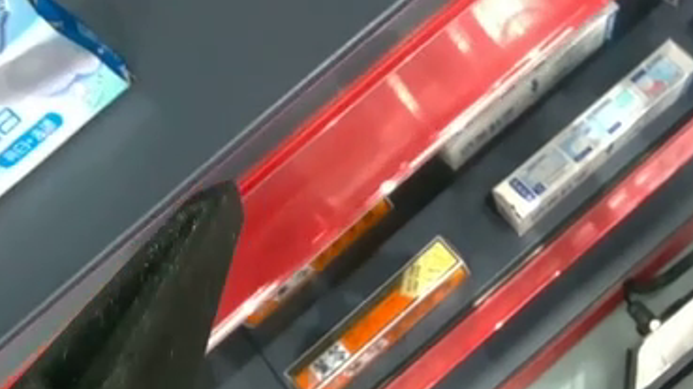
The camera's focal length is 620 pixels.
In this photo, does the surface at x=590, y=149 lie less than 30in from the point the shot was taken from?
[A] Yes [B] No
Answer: A
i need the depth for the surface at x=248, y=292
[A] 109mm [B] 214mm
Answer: B
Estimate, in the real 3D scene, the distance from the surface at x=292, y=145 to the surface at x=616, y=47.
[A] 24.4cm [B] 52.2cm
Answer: B
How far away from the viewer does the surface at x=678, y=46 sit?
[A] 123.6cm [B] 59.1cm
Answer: B
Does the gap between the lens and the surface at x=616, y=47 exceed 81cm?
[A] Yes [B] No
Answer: B
